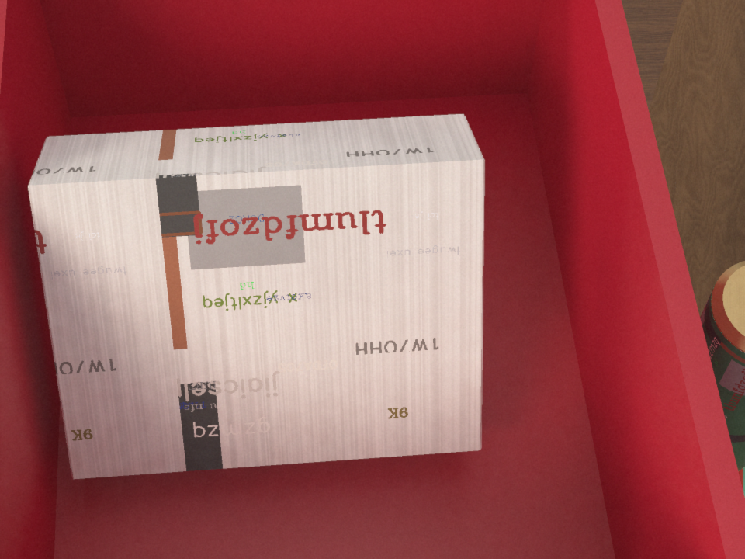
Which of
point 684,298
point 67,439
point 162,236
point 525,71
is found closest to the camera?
point 684,298

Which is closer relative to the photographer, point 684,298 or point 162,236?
point 684,298

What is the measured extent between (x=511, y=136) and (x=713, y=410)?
0.315 meters

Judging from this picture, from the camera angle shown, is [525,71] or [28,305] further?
[525,71]

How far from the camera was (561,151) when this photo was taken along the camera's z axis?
2.407ft

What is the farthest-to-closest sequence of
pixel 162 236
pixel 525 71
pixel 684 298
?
pixel 525 71 → pixel 162 236 → pixel 684 298

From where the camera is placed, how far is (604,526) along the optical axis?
67.6 centimetres

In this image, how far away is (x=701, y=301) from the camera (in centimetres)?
145.5

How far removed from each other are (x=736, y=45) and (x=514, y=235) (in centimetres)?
62.8

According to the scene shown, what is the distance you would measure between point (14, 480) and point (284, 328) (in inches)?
5.38

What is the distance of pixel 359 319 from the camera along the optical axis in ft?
2.046

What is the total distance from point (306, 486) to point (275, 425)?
54mm

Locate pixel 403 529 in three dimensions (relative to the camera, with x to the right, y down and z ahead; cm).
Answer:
(1.6, 12.4, 67.3)

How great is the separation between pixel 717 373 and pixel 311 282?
18.8cm

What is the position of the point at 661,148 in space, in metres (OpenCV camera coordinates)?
(0.338, -0.153, 1.576)

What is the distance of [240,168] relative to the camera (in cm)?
59.1

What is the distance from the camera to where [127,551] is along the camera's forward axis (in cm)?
66.3

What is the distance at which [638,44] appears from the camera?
2.033 m

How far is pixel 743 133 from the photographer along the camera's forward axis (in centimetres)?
129.2

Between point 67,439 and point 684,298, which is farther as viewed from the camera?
point 67,439

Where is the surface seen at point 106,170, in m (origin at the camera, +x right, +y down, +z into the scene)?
(-0.117, -0.048, 0.594)

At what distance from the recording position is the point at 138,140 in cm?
62.6

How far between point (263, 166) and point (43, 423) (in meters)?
0.175
